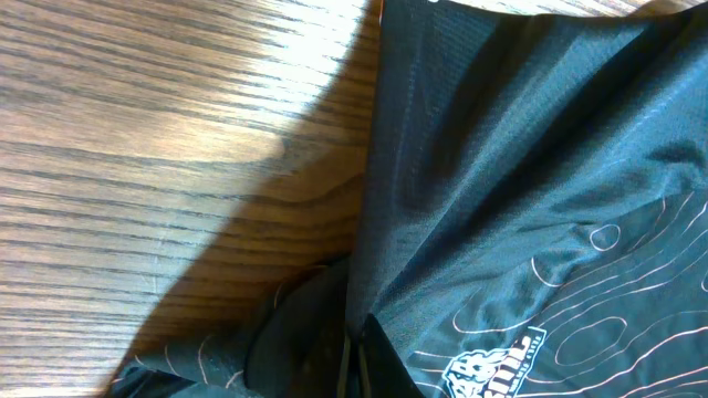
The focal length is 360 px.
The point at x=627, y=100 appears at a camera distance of 14 cm.
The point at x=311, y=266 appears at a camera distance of 15 cm.
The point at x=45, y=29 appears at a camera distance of 10 cm.
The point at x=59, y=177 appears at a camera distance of 12 cm.
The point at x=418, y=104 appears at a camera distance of 13 cm.
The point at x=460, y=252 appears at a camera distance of 15 cm.
